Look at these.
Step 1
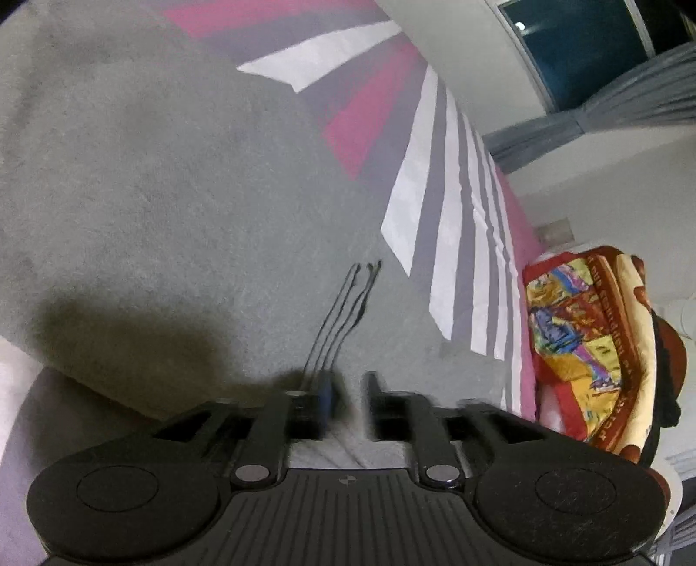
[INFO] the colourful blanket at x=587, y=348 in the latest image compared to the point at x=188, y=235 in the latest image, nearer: The point at x=188, y=235 in the latest image
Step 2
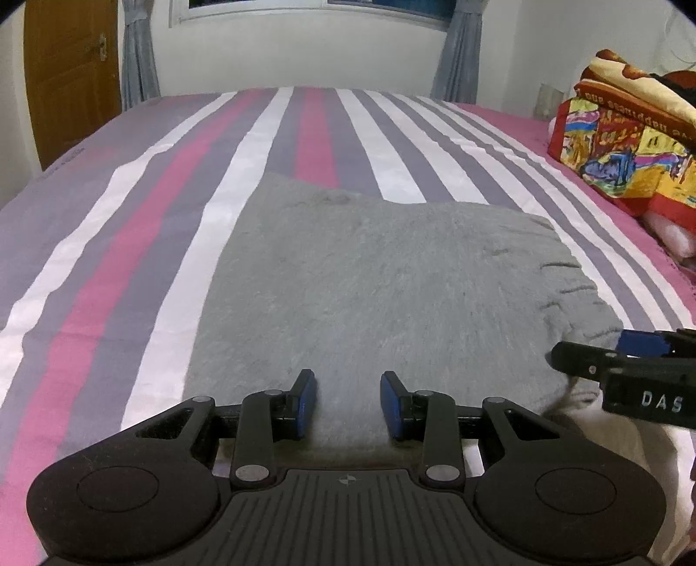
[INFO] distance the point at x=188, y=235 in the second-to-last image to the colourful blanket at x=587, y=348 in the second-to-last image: 90.1 cm
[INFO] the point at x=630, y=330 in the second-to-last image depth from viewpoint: 64.4 cm
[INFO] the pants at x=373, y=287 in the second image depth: 20.5 cm
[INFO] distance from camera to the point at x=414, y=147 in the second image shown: 56.4 cm
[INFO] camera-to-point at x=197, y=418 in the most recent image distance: 8.2 cm
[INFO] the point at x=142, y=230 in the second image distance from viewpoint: 30.4 cm
